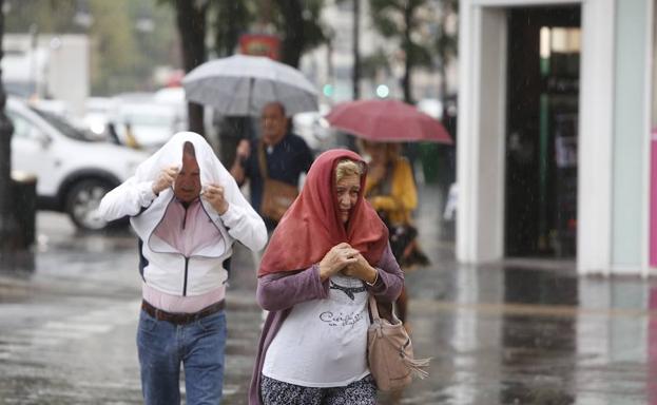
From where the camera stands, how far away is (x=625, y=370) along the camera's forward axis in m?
10.2

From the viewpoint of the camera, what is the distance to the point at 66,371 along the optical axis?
1023cm

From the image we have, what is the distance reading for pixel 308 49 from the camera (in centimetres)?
2802

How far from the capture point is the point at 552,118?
17.8m

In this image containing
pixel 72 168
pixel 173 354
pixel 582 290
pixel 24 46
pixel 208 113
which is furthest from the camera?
pixel 24 46

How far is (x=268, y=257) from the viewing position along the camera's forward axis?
5.94 metres

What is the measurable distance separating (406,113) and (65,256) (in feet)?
24.9

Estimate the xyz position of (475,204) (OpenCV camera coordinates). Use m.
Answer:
(1.64, 0.02, 16.94)

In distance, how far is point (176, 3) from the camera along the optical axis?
893 inches

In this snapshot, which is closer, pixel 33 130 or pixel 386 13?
pixel 33 130

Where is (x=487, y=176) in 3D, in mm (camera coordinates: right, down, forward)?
(1802, -292, 17141)

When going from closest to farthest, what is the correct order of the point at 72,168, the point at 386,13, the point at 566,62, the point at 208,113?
1. the point at 566,62
2. the point at 72,168
3. the point at 208,113
4. the point at 386,13

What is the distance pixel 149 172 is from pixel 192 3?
1601 cm

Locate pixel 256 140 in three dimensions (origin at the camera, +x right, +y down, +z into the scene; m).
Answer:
(-0.51, -0.44, 10.84)

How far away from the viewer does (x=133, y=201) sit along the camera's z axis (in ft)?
22.2

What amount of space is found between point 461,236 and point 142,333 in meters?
10.4

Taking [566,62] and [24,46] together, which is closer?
[566,62]

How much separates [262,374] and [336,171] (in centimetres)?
89

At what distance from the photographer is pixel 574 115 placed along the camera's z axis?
17766 millimetres

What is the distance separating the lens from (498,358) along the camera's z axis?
1090cm

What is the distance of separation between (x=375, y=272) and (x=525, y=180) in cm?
1206

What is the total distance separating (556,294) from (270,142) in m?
4.79

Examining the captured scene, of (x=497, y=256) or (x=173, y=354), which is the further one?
(x=497, y=256)
